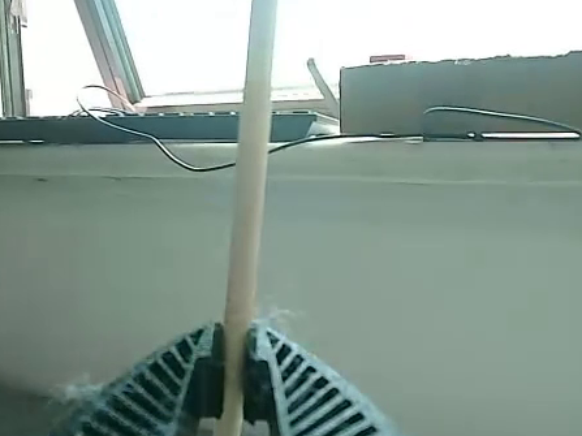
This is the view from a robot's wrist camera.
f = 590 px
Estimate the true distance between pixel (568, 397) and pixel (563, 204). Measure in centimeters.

14.8 centimeters

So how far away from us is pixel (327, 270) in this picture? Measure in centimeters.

50.3 centimeters

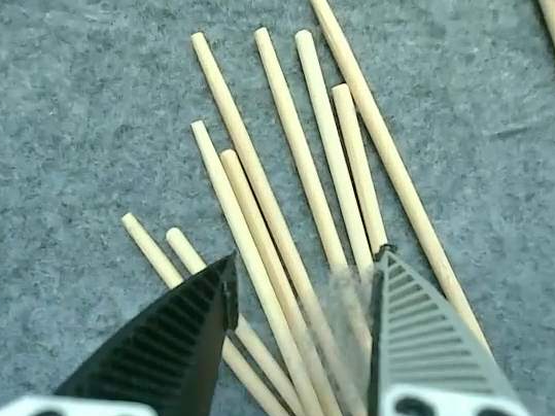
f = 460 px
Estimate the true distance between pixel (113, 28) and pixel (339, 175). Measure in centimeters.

8.7 centimeters

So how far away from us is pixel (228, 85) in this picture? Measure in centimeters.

15.0 centimeters

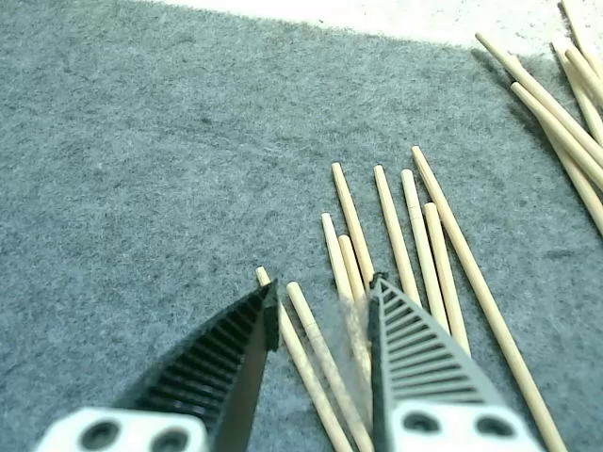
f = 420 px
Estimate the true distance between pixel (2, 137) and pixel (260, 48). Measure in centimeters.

14.7 centimeters

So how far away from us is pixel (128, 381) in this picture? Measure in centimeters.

17.7 centimeters

